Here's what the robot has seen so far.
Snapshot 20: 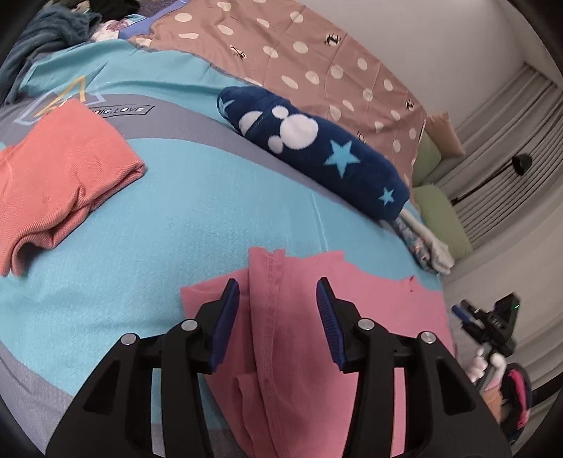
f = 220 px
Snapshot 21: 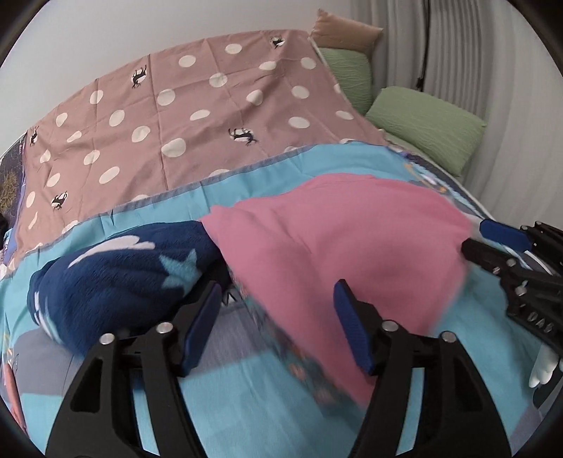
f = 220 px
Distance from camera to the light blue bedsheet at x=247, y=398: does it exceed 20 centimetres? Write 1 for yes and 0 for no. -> 0
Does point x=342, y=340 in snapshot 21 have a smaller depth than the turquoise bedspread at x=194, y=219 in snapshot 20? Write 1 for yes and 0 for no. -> 1
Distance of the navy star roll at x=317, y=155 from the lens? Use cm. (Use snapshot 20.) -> 31.7 centimetres.
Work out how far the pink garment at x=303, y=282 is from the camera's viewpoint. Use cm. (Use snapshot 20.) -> 16.9 centimetres.
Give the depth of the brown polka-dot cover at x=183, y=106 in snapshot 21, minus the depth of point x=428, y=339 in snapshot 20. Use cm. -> 54.2 centimetres.
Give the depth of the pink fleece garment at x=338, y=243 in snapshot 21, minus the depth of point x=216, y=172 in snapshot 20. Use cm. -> -4.1 centimetres.
